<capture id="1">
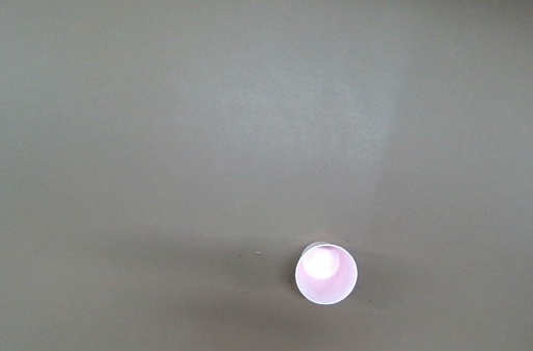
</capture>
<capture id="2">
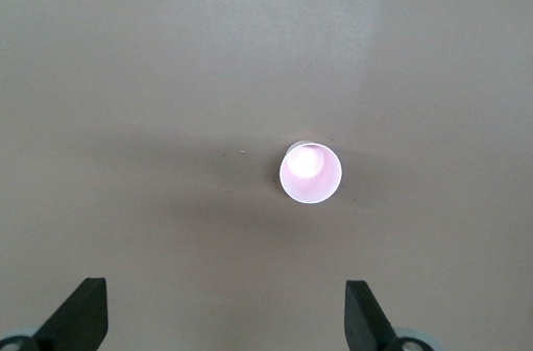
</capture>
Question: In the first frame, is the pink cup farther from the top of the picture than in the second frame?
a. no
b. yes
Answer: b

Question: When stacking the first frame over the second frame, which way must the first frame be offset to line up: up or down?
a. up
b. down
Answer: a

